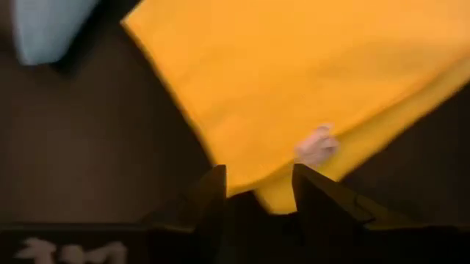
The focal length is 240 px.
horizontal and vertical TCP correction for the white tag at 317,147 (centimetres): 3.5 right; 0.2 up
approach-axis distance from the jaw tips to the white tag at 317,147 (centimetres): 2.6
